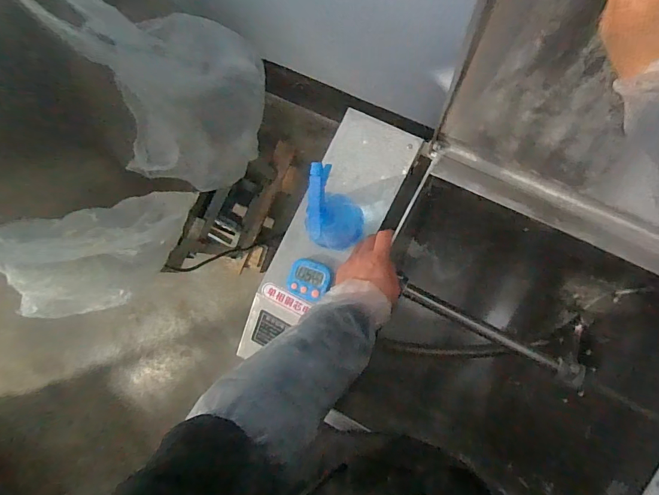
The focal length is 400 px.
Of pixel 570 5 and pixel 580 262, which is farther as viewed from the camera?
pixel 580 262

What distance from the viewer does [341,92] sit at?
50.21 inches

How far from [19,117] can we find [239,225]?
85.5 cm

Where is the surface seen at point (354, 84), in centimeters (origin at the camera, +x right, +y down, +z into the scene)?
(8.0, -50.4, 122.4)

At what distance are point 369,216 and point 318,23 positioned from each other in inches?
30.52

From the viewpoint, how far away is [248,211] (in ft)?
5.005

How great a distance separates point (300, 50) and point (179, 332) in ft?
3.995

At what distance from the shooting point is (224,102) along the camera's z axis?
837 mm

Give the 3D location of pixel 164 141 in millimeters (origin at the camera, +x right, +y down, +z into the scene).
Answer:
(-345, -221, 850)

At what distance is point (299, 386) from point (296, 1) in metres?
1.115

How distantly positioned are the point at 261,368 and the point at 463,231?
765 millimetres

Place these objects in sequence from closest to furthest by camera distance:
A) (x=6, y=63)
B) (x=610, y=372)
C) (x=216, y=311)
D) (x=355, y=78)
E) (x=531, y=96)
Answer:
1. (x=531, y=96)
2. (x=6, y=63)
3. (x=610, y=372)
4. (x=355, y=78)
5. (x=216, y=311)

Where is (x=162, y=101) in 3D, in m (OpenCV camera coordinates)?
(-0.320, -0.280, 0.779)

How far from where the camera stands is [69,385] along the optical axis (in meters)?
1.814

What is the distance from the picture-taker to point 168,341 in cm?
172.2

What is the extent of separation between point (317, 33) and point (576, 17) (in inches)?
34.97

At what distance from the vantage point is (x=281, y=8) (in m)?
1.179

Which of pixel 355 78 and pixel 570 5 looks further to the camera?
pixel 355 78

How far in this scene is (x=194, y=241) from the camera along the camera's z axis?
1.246 m

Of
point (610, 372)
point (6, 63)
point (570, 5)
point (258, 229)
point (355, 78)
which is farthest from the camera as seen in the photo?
point (258, 229)

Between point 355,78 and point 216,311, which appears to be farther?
point 216,311

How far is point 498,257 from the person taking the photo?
99.8 centimetres

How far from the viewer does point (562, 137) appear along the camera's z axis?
1.759ft
